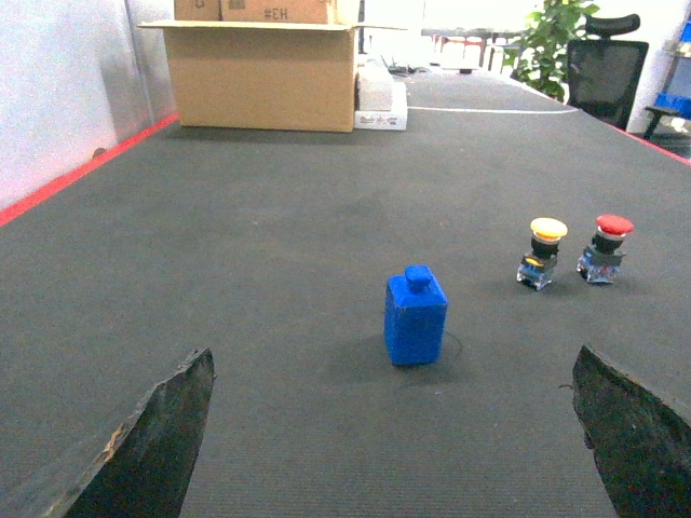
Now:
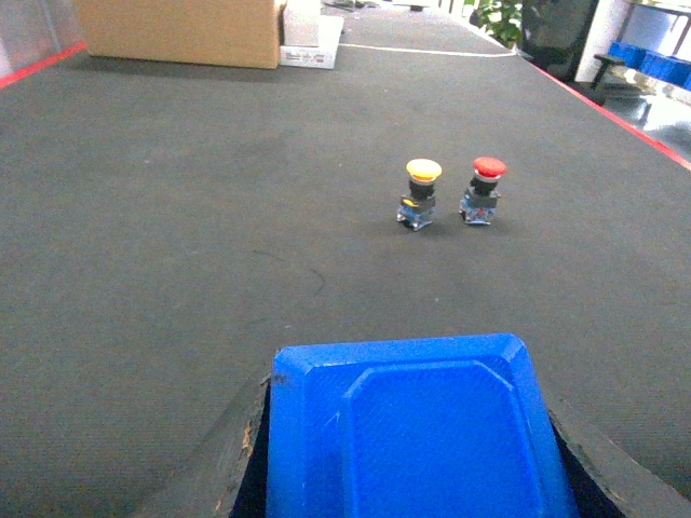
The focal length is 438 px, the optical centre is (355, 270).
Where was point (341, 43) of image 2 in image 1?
[409, 106]
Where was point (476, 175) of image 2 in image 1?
[599, 232]
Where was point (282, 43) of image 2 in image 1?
[357, 109]
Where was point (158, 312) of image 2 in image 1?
[302, 375]
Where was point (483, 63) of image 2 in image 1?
[548, 119]
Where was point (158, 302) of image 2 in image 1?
[300, 365]
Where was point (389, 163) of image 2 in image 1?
[489, 221]
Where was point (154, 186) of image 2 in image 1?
[268, 246]
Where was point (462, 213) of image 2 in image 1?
[581, 271]
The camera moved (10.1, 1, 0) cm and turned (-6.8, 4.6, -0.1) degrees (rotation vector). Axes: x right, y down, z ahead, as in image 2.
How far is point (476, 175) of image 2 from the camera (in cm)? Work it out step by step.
In image 1: (599, 232)
Lens distortion: small
With the camera's turn undone = (599, 232) rotated by (6.8, -4.6, 0.1) degrees = (559, 182)
Parallax in x = 559 - 476 = 83 px
Pixels from centre = 559 - 355 = 204 px
Depth = (focal length · move right - pixels from centre · move ahead) / parallax = (438 · 10.1 - 204 · 0) / 83 = (4423.8 - 0) / 83 = 4423.8 / 83 = 53.3 cm
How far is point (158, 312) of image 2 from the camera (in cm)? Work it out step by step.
In image 1: (302, 375)
Lens distortion: small
With the camera's turn undone = (302, 375) rotated by (6.8, -4.6, 0.1) degrees = (267, 322)
Parallax in x = 267 - 158 = 109 px
Pixels from centre = 267 - 355 = -88 px
Depth = (focal length · move right - pixels from centre · move ahead) / parallax = (438 · 10.1 - (-88) · 0) / 109 = (4423.8 - 0) / 109 = 4423.8 / 109 = 40.6 cm
